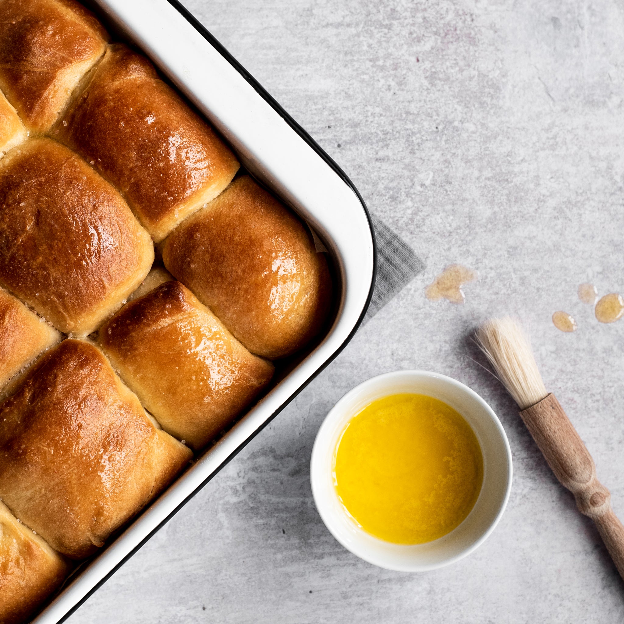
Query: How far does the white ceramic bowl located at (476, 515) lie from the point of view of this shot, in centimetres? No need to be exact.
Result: 45
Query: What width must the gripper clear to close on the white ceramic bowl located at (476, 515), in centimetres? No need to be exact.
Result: 10
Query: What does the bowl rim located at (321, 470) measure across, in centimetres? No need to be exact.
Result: 10
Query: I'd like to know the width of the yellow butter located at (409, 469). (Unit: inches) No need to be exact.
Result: 3
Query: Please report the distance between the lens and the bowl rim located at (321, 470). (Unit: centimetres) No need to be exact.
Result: 45
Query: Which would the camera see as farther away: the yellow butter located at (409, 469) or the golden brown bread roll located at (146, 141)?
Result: yellow butter
